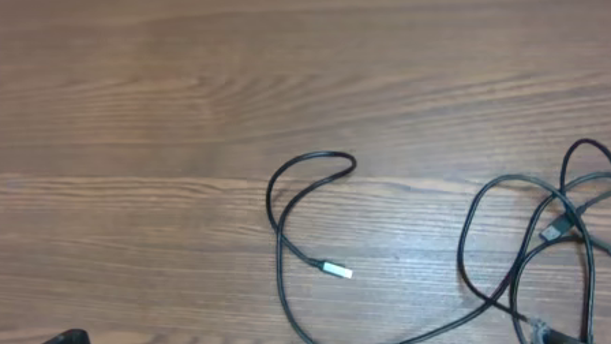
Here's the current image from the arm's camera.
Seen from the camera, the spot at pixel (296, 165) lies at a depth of 47.1cm.
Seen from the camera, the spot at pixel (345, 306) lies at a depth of 41.7cm.
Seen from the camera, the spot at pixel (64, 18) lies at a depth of 57.7cm.
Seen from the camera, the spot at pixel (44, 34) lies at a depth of 57.1cm.
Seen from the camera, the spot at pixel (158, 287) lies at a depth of 44.5cm.
